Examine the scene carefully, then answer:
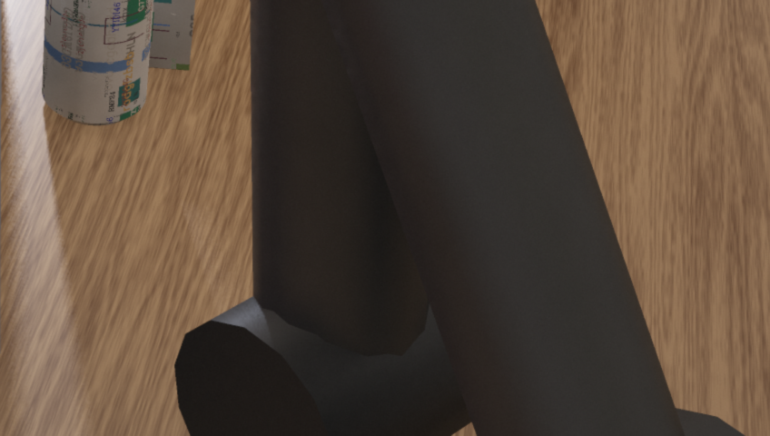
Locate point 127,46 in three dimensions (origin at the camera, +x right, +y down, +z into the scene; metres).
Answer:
(-0.156, -0.104, 1.243)

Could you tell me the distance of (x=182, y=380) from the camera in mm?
966

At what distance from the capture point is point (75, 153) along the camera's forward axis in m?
1.25

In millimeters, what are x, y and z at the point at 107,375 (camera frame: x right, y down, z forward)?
(-149, 85, 1104)

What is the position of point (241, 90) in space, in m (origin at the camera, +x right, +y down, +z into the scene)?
(-0.093, -0.083, 1.330)

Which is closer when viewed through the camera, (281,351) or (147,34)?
(281,351)

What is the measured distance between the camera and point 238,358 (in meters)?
0.93

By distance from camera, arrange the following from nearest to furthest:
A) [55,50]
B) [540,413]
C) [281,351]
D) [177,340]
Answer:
1. [540,413]
2. [281,351]
3. [177,340]
4. [55,50]

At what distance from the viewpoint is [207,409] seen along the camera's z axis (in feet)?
3.15

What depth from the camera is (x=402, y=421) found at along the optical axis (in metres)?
0.93

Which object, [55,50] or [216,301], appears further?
[55,50]

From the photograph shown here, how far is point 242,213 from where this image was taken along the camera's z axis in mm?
1229

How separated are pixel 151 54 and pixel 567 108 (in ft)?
1.83

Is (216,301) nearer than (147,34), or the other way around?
(216,301)

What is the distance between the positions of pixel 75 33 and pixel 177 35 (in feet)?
0.34

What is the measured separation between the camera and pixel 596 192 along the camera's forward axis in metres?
0.82

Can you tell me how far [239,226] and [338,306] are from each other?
0.32 m

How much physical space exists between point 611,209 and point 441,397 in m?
0.36

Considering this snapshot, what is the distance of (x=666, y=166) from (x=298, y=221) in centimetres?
49.3

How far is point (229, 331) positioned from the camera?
92.3 cm

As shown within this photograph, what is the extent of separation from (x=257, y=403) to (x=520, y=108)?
0.700 feet

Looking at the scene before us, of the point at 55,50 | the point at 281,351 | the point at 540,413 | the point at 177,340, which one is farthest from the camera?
the point at 55,50

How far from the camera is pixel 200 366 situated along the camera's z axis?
950 mm
